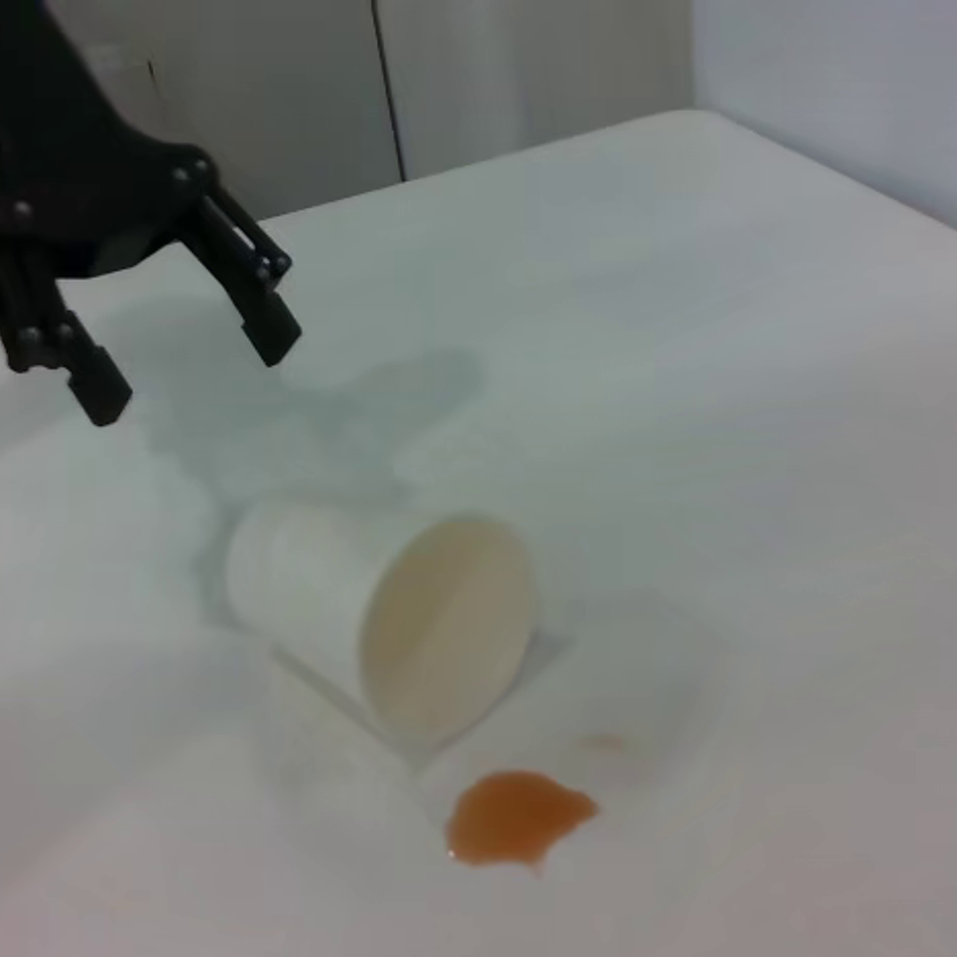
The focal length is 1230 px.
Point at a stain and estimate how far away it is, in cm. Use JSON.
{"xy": [515, 817], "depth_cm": 37.1}
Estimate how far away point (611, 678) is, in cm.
41.5
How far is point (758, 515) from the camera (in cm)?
47.7
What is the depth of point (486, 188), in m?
0.80
